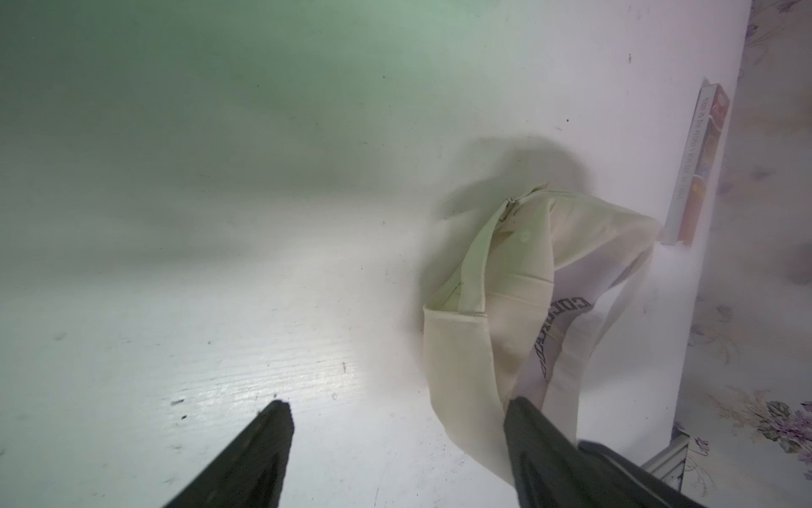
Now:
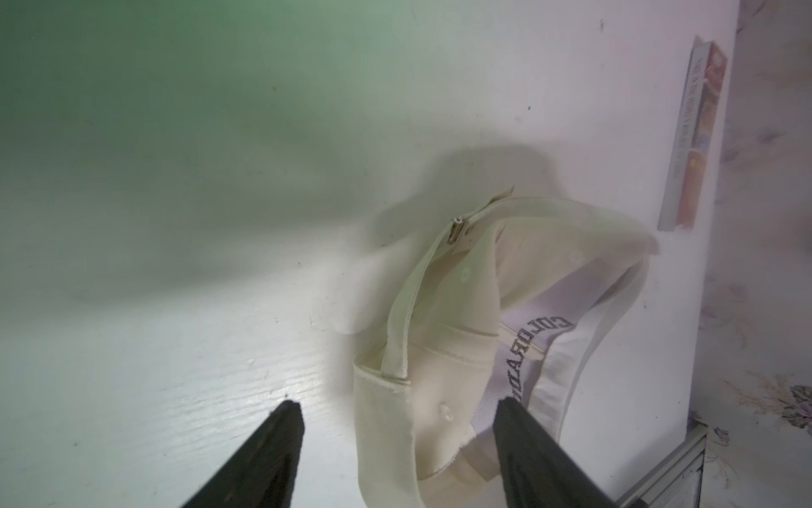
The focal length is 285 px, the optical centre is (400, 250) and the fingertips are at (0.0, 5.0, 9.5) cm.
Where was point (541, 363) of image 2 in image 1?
[561, 341]
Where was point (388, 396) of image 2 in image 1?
[467, 328]
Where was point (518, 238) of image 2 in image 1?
[565, 211]
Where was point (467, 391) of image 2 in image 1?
[529, 327]
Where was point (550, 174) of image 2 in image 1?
[579, 179]
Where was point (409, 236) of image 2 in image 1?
[467, 212]
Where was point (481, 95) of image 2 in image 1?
[531, 104]
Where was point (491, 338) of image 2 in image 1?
[549, 284]
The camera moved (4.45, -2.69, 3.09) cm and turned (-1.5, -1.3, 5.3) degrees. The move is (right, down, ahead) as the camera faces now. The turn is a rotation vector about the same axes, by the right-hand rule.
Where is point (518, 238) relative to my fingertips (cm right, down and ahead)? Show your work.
In image 1: (565, 211)
Lens distortion: small
With the camera's turn undone = (565, 211) rotated by (1.5, 1.3, -5.3) degrees = (570, 187)
Shift in x = 570 - 518 = 52 px
Pixels from centre = 570 - 400 = 170 px
Depth = (focal length · move right - pixels from centre · move ahead) / shift = (285 · 4.45 - 170 · 3.09) / 52 = (1268.25 - 525.3) / 52 = 742.95 / 52 = 14.3 cm
Right of the camera = (x - centre x) · depth / focal length = (518 - 400) · 14.3 / 285 = 5.9 cm
Down from the camera = (y - centre y) · depth / focal length = (238 - 250) · 14.3 / 285 = -0.6 cm
Offset = (right, down, depth) - fingertips = (5.9, -0.6, 14.3) - (0.0, 5.0, 9.5) = (5.9, -5.6, 4.8) cm
Is that point where the fingertips would close? no
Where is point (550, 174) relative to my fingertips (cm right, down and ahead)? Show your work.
In image 1: (579, 179)
Lens distortion: small
With the camera's turn undone = (579, 179) rotated by (1.5, 1.3, -5.3) degrees = (582, 153)
Shift in x = 582 - 550 = 32 px
Pixels from centre = 582 - 400 = 182 px
Depth = (focal length · move right - pixels from centre · move ahead) / shift = (285 · 4.45 - 182 · 3.09) / 32 = (1268.25 - 562.38) / 32 = 705.87 / 32 = 22.1 cm
Right of the camera ≈ 11.6 cm
Down from the camera ≈ -5.5 cm
Offset = (right, down, depth) - fingertips = (11.6, -5.5, 22.1) - (0.0, 5.0, 9.5) = (11.6, -10.5, 12.6) cm
Is that point where the fingertips would close? no
